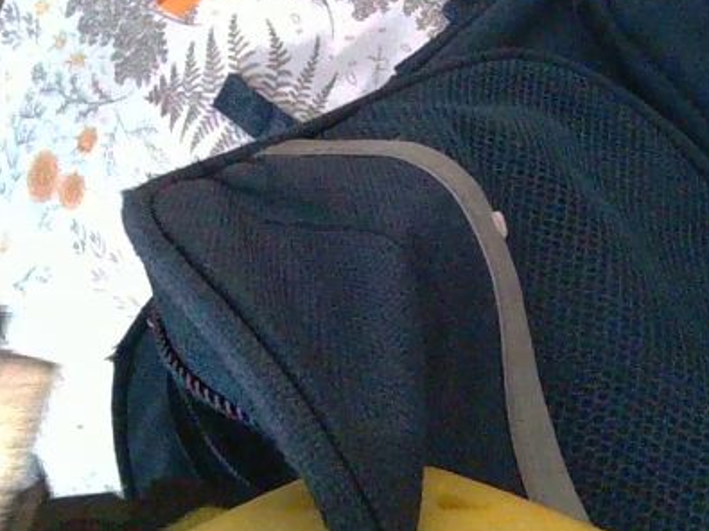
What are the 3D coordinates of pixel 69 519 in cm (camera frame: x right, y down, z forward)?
(-6.1, 5.4, 15.4)

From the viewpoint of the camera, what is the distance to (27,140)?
0.552 m

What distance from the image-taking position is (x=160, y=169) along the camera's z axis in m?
0.463

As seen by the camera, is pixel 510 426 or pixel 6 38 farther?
pixel 6 38

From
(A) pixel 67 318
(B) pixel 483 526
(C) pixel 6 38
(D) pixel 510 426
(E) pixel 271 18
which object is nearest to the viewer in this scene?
(B) pixel 483 526

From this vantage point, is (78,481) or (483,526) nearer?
(483,526)

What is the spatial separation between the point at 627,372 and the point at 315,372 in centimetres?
6.9

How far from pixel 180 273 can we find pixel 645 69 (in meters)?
0.170

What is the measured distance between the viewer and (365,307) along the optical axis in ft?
0.313

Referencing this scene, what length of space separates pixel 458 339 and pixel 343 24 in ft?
1.021

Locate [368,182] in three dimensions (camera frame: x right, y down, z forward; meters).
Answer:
(0.003, -0.015, 0.125)

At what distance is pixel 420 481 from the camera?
83 millimetres

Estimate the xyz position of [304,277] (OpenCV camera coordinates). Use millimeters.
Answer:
(-7, 2, 95)

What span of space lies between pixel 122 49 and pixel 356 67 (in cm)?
20.6

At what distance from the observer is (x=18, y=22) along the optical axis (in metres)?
0.576

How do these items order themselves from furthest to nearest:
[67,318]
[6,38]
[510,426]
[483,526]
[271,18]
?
[6,38] → [67,318] → [271,18] → [510,426] → [483,526]

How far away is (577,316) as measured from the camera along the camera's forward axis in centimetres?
12.9

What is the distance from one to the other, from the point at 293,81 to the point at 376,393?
346 millimetres

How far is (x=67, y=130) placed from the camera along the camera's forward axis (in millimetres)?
524

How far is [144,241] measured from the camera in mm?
85

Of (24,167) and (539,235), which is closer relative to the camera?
(539,235)

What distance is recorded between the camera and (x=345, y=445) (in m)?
0.074

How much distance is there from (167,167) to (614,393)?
385 mm
